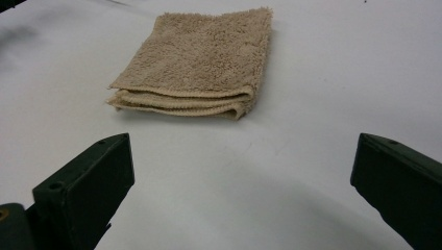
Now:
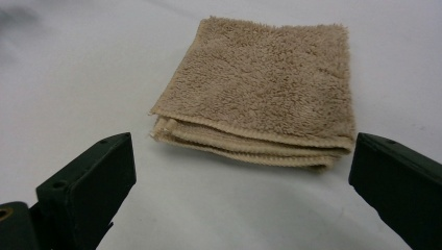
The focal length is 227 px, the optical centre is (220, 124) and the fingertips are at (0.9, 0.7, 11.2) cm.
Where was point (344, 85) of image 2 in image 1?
[257, 51]
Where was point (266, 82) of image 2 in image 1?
[200, 56]
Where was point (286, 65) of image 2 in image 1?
[218, 42]
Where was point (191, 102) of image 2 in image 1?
[141, 77]
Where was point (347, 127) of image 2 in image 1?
[251, 78]
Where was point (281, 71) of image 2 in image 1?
[214, 47]
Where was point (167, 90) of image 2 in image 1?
[125, 70]
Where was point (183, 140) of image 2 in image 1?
[131, 103]
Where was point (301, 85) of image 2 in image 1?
[227, 55]
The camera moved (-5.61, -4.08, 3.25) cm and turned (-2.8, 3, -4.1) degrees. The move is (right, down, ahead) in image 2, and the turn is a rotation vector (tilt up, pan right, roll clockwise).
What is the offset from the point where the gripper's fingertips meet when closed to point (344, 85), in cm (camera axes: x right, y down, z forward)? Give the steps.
Same point in image 1: (257, 51)
Lens distortion: small
Corrected for the turn = (257, 51) rotated by (2.8, -3, 4.1) degrees = (251, 42)
Parallax in x = 251 - 344 = -93 px
Pixels from centre = 251 - 220 = 31 px
Depth = (focal length * move right - pixels from centre * move ahead) / parallax = (227 * (-5.61) - 31 * 3.25) / (-93) = (-1273.47 - 100.75) / (-93) = -1374.22 / (-93) = 14.8 cm
Right of the camera = (x - centre x) * depth / focal length = (344 - 220) * 14.8 / 227 = 8.1 cm
Down from the camera = (y - centre y) * depth / focal length = (85 - 124) * 14.8 / 227 = -2.5 cm
Offset = (right, down, depth) - fingertips = (8.1, -2.5, 14.8) - (0.9, 0.7, 11.2) = (7.2, -3.2, 3.6) cm
If I closed now, would that point be between the fingertips? no
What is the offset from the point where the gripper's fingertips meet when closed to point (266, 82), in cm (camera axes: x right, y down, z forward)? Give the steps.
Same point in image 1: (200, 56)
Lens distortion: small
Corrected for the turn = (200, 56) rotated by (2.8, -3, 4.1) degrees = (193, 42)
Parallax in x = 193 - 266 = -73 px
Pixels from centre = 193 - 220 = -27 px
Depth = (focal length * move right - pixels from centre * move ahead) / parallax = (227 * (-5.61) - (-27) * 3.25) / (-73) = (-1273.47 - (-87.75)) / (-73) = -1185.72 / (-73) = 16.2 cm
Right of the camera = (x - centre x) * depth / focal length = (266 - 220) * 16.2 / 227 = 3.3 cm
Down from the camera = (y - centre y) * depth / focal length = (82 - 124) * 16.2 / 227 = -3.0 cm
Offset = (right, down, depth) - fingertips = (3.3, -3.0, 16.2) - (0.9, 0.7, 11.2) = (2.4, -3.7, 5.0) cm
If I closed now, would that point be between the fingertips? no
